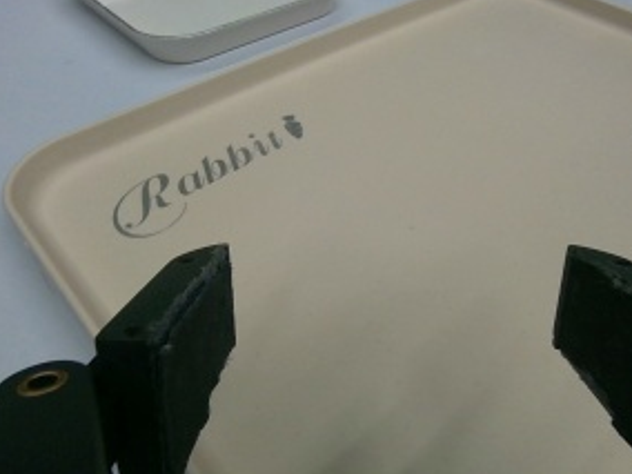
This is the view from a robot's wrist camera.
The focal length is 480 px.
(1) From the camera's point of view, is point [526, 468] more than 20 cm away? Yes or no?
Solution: No.
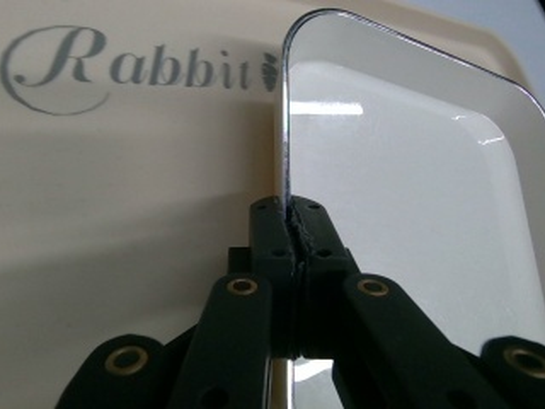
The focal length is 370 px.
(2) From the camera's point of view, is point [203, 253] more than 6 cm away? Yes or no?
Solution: Yes.
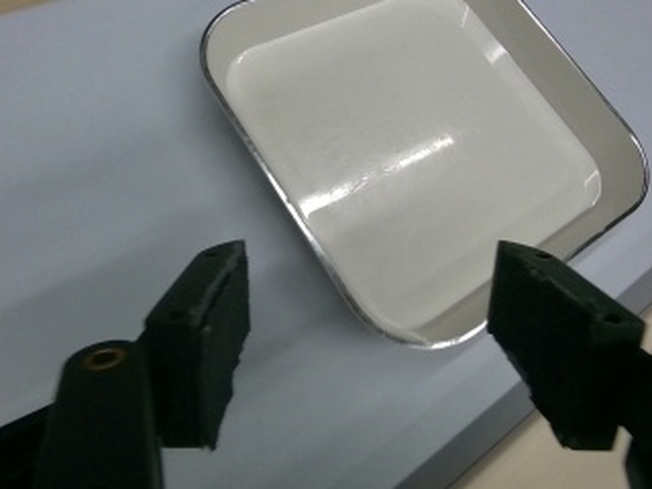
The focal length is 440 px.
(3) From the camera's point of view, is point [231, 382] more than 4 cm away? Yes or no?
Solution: Yes.
